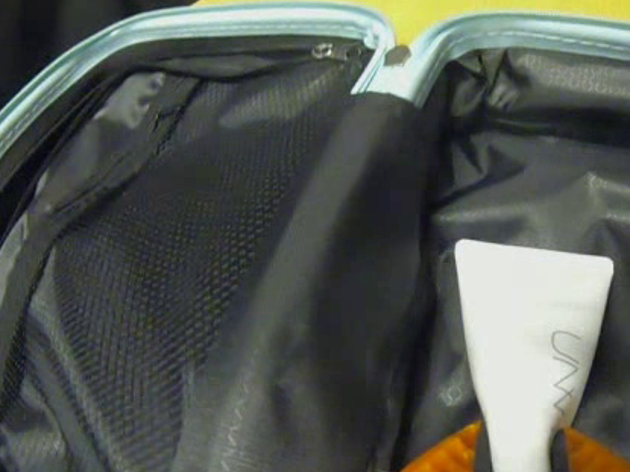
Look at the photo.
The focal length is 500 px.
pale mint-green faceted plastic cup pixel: not found
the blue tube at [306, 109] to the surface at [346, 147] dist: not in the image
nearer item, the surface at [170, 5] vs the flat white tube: the flat white tube
